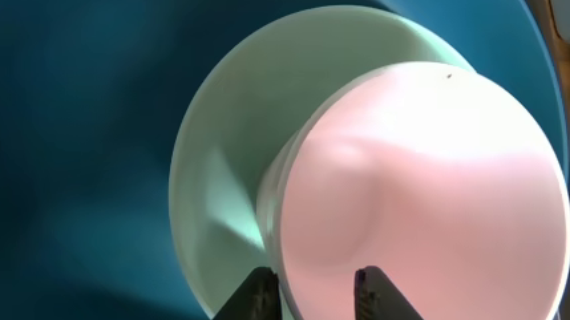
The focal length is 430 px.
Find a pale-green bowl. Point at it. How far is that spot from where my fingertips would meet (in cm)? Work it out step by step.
Where the fingertips would meet: at (308, 289), depth ≈ 9.5 cm
Pale-green bowl: at (217, 162), depth ≈ 13.5 cm
Forward = object depth − fingertip depth = 13.5 − 9.5 = 4.0 cm
Right of the fingertips ≈ -2.9 cm
Down from the fingertips ≈ -2.6 cm
Straight-line distance = √(forward² + right² + down²) = √(4.0² + (-2.9)² + (-2.6)²) = 5.6 cm
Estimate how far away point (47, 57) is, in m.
0.14
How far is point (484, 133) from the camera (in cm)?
11.2
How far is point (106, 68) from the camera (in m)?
0.15
